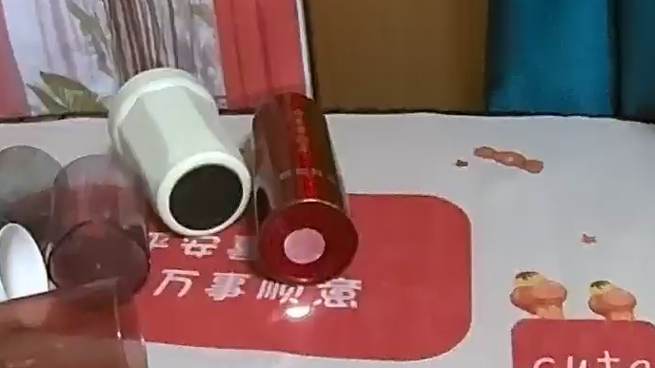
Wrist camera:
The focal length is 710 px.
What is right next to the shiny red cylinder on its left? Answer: A white cylindrical container with a dark round end lies just to the left of the shiny red cylinder.
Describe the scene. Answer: A white cylindrical container and a shiny red cylinder lie on a white surface printed with red patches, Chinese characters and small cartoon figures. Translucent cup-like items and a white oval object are at the left. Behind the surface are a picture-like panel with plants, a brown area and teal fabric.
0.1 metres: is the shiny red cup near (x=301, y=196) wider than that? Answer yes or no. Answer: No.
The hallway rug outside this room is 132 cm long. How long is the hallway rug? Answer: 132 cm
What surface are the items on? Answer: A white tabletop or cloth with red printed designs
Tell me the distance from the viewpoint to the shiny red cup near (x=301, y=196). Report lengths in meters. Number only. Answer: 0.417
